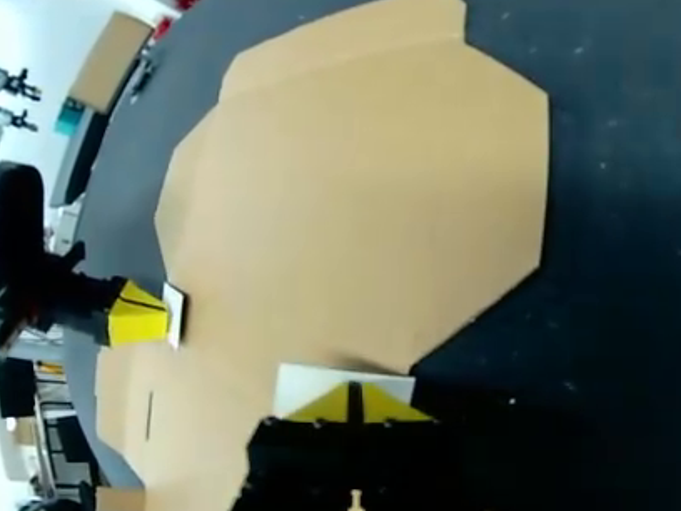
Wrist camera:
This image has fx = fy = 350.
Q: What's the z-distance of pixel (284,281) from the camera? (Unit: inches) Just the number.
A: 6.2
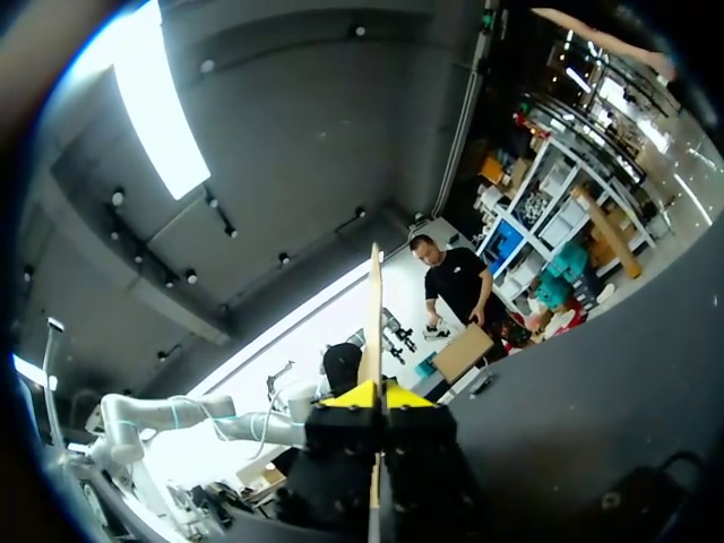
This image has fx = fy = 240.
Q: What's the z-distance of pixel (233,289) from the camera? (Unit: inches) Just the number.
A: 120.8
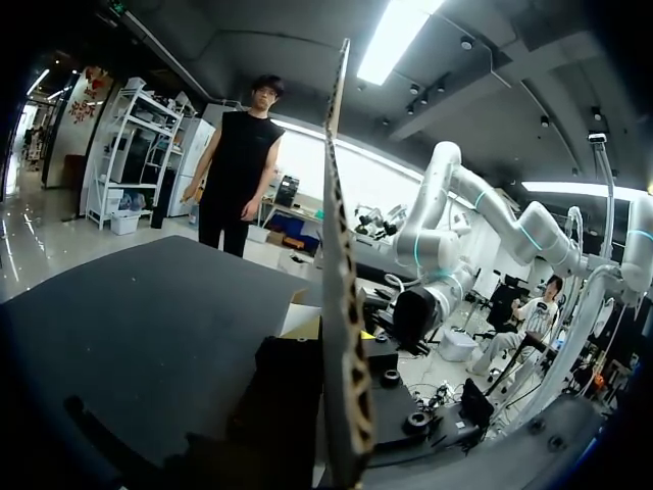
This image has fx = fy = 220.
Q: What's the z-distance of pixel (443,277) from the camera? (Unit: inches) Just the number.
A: 17.9
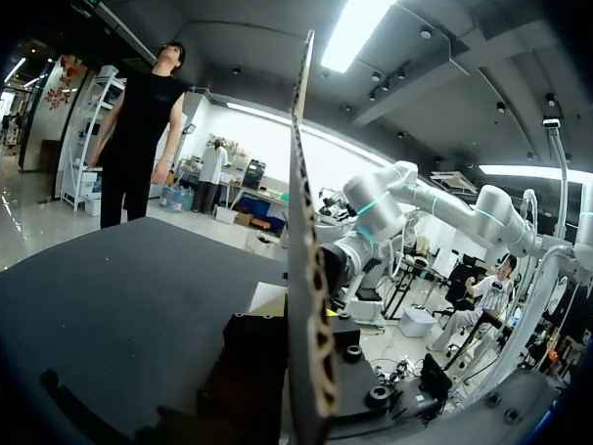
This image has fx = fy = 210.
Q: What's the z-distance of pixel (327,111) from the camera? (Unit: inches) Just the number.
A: 167.8
